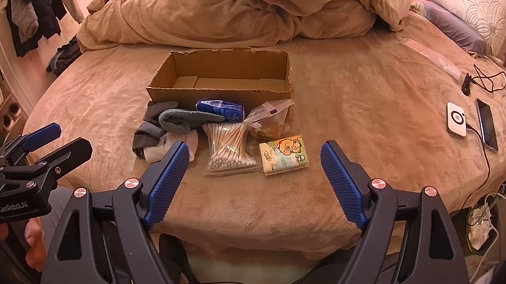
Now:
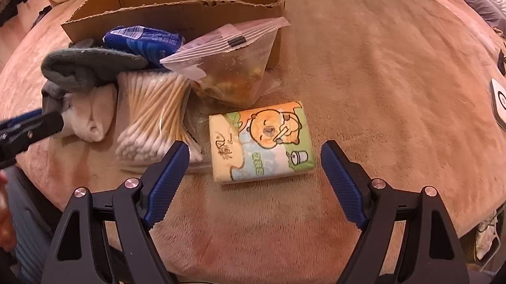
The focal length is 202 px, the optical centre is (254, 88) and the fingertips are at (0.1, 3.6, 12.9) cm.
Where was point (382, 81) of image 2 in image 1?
[346, 122]
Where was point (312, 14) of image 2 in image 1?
[307, 83]
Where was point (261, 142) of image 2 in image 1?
[284, 153]
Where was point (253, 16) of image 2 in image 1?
[278, 98]
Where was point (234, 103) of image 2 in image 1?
[271, 137]
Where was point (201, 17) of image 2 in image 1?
[252, 97]
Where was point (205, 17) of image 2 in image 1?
[254, 97]
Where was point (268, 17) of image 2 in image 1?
[284, 99]
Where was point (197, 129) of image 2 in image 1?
[250, 151]
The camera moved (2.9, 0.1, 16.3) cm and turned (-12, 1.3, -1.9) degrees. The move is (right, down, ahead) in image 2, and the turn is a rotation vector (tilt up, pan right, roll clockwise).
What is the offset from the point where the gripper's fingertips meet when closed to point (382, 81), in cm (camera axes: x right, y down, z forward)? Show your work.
Match in image 1: (346, 122)
Lens distortion: too large to triangulate
Depth by eye ≈ 16.8 cm
Right of the camera ≈ 12.4 cm
Down from the camera ≈ -0.7 cm
From the fingertips = (right, down, depth) − fingertips = (12.4, -0.7, 16.8) − (0.1, 3.6, 12.9) = (12.3, -4.3, 3.9) cm
Would closing now pinch that exact spot? no
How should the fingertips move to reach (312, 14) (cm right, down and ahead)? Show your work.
Match in image 1: (307, 83)
Lens distortion: too large to triangulate
Depth by eye ≈ 24.3 cm
Right of the camera ≈ 7.5 cm
Down from the camera ≈ -9.6 cm
From the fingertips = (right, down, depth) − fingertips = (7.5, -9.6, 24.3) − (0.1, 3.6, 12.9) = (7.4, -13.2, 11.4) cm
Would closing now pinch that exact spot? no
